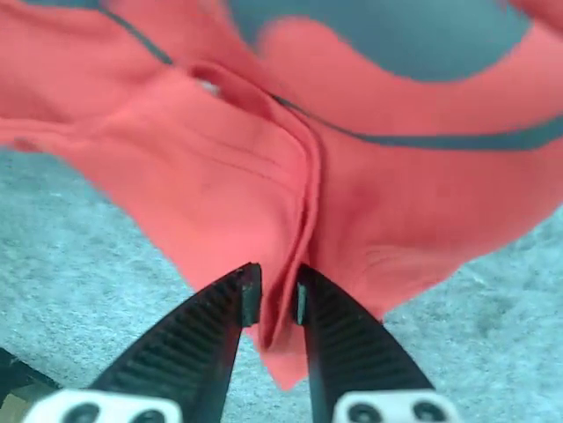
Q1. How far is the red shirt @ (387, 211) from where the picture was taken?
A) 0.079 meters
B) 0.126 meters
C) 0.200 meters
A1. B

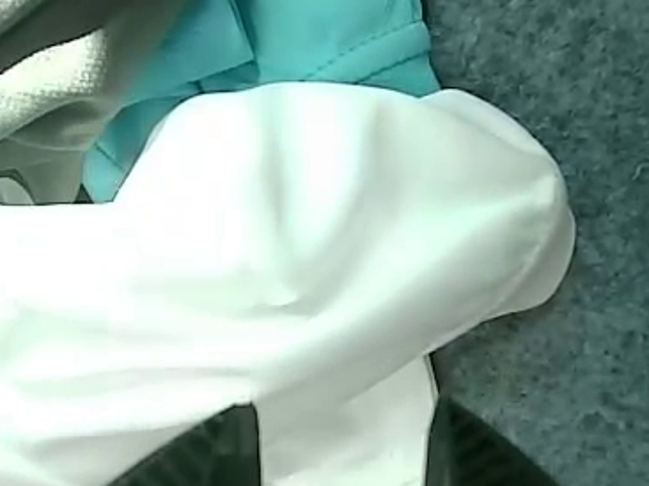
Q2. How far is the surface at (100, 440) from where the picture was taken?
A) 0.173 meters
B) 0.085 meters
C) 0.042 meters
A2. A

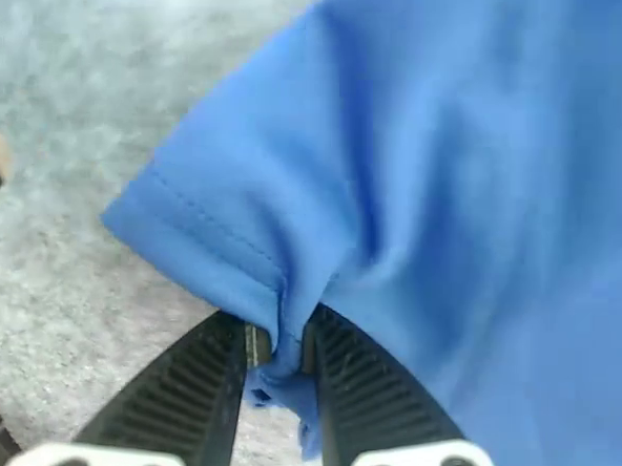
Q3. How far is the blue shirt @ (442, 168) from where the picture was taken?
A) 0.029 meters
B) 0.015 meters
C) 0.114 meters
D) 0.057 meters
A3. C

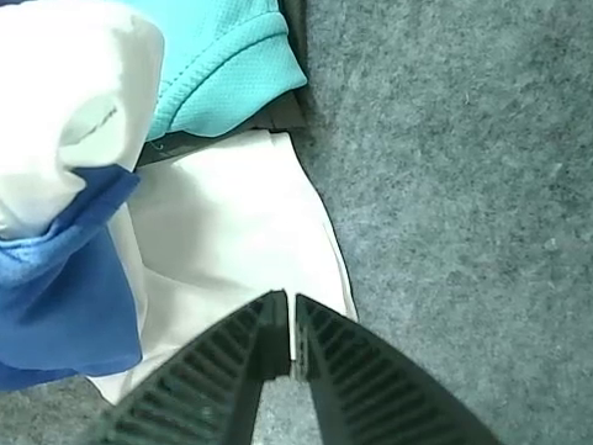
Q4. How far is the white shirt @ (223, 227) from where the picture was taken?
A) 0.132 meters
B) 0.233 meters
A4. B

